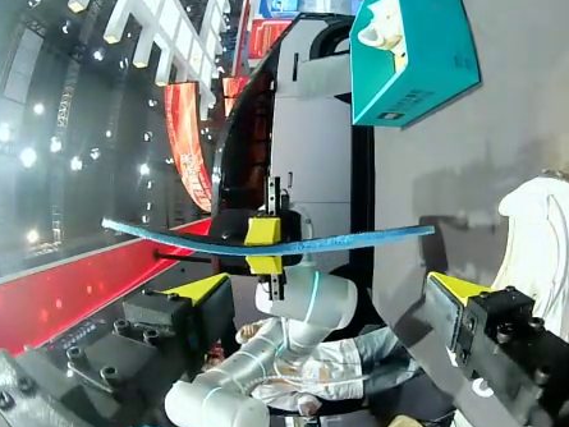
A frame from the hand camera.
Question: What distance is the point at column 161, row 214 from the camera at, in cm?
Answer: Somewhere near 645.5 centimetres.

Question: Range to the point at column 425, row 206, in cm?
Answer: Approximately 56.0 centimetres.

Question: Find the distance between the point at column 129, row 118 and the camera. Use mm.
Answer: 5153 millimetres from the camera.

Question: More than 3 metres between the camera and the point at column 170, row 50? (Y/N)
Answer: Y

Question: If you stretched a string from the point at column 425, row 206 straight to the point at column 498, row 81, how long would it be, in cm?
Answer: Best guess: 34.2 centimetres.

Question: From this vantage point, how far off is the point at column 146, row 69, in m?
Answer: Its depth is about 5.238 metres.

